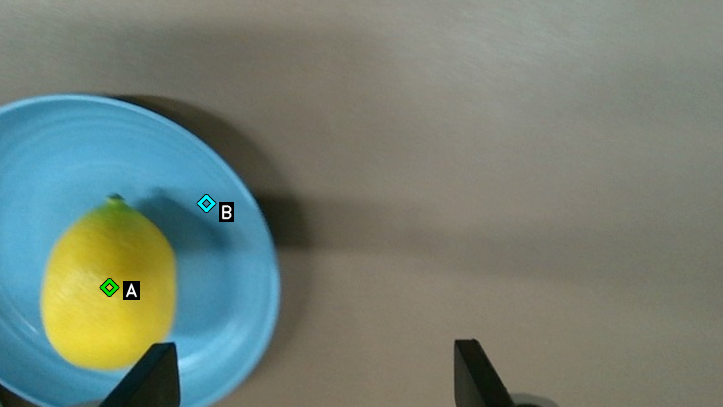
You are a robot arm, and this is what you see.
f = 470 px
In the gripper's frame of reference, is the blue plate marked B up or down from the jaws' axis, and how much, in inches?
Shift 1.3 inches up to line up.
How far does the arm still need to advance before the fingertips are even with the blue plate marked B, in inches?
Still 4.0 inches.
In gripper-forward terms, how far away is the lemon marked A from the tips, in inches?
Still 2.3 inches.
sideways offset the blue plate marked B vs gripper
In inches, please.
2.6 inches left, more or less.
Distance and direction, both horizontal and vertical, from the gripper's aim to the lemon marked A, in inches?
Move the gripper 4.0 inches left and 0.0 inches up.
